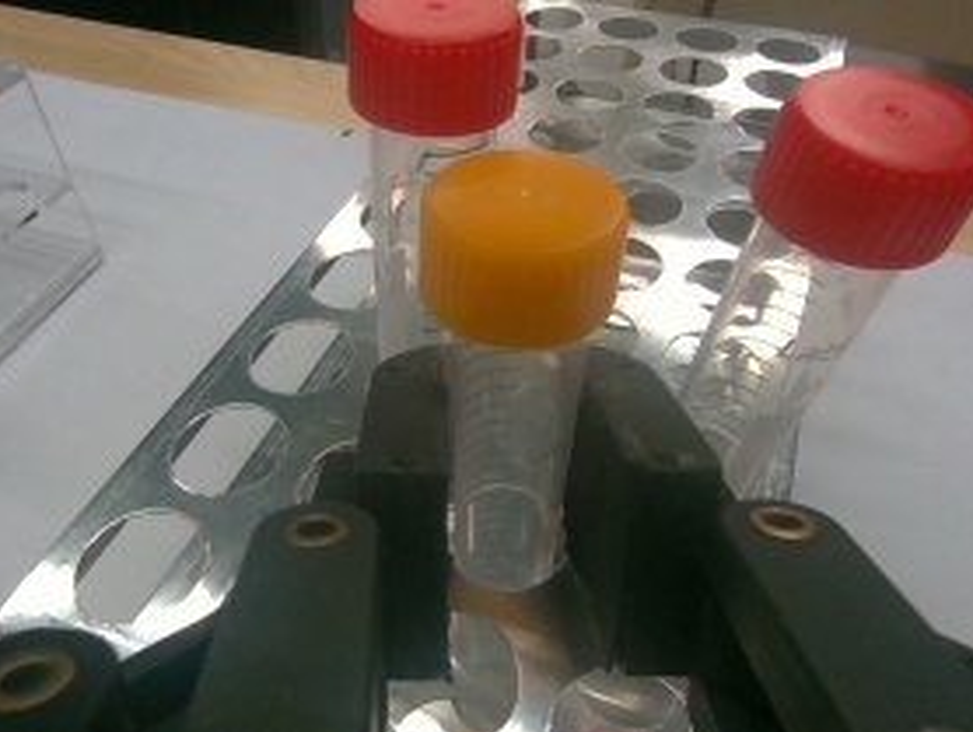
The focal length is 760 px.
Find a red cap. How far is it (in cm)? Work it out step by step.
Position in the image: (880, 155)
Edge pixels: (778, 118), (969, 213)
Size in pixels = sqrt((969 - 778)**2 + (213 - 118)**2) = 213 px
Real size ~ 2.0 cm
Distance = focal length * real size / size in pixels = 760 * 2.0 / 213 = 7.1 cm
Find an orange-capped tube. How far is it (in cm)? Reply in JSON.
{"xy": [526, 208], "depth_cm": 6.4}
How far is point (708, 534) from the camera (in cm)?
7.6
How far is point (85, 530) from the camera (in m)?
0.11
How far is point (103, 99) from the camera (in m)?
0.36
